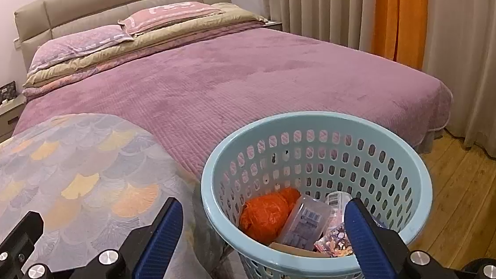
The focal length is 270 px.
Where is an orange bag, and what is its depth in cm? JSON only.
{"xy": [265, 214], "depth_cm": 37.3}
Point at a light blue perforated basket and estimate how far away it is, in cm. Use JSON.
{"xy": [314, 152], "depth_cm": 43.2}
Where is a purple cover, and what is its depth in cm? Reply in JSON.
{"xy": [191, 95], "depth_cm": 92.9}
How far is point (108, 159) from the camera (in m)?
0.312
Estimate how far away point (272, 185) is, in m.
0.443
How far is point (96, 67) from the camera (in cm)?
134.2
